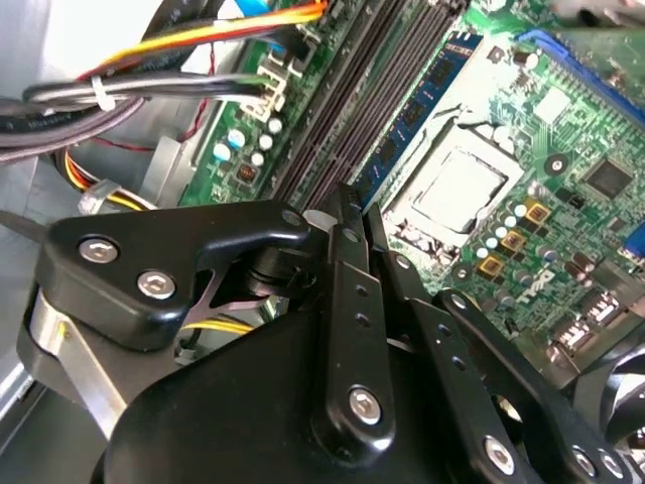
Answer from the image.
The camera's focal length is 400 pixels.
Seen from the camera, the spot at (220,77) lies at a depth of fourteen centimetres.
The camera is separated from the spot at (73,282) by seven centimetres.
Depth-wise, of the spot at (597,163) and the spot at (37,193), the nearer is the spot at (37,193).
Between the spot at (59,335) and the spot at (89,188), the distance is twelve centimetres.
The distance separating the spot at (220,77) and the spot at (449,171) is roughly twelve centimetres.
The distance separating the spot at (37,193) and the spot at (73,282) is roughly twelve centimetres.
